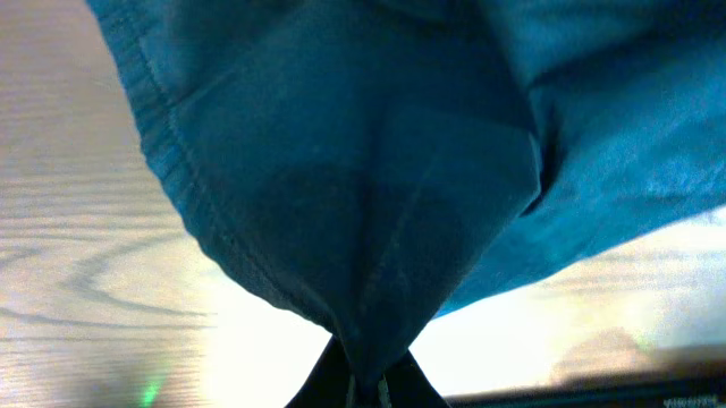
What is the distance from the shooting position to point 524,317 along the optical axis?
0.293m

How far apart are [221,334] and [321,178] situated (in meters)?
0.163

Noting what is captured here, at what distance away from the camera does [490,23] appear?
0.649 ft

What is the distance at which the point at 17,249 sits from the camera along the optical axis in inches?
9.80

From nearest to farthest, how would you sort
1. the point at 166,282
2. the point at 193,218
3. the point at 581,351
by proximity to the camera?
the point at 193,218 → the point at 166,282 → the point at 581,351

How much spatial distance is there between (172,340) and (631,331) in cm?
37.6

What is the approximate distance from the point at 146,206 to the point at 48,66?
0.300 ft

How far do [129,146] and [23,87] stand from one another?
2.34 inches

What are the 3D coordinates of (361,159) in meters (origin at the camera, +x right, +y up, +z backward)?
(-0.003, 0.027, -0.219)

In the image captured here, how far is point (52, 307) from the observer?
0.894 feet

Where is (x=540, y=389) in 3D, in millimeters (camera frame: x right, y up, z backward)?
(159, -169, -334)

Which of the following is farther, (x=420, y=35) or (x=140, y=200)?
(x=140, y=200)

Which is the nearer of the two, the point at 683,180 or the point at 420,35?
the point at 420,35

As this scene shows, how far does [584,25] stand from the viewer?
7.90 inches

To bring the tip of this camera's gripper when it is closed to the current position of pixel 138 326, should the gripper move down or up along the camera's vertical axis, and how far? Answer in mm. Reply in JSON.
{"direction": "down", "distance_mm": 62}

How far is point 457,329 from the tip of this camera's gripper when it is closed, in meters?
0.225

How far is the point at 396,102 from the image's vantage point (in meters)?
0.212

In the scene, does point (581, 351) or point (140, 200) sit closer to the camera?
point (140, 200)

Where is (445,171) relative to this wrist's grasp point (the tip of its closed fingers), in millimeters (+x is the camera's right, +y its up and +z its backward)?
(48, 53, -127)

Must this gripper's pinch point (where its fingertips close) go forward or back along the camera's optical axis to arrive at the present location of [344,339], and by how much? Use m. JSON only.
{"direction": "back", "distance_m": 0.017}

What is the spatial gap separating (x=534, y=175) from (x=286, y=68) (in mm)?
161

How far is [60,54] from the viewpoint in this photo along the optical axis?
0.195m

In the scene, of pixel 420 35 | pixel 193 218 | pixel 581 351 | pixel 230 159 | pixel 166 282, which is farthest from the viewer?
pixel 581 351

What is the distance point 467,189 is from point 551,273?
0.357 feet

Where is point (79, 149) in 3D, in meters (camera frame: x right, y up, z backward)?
(-0.172, 0.033, -0.219)

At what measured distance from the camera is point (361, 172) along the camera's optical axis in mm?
220

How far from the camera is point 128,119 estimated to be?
212 millimetres
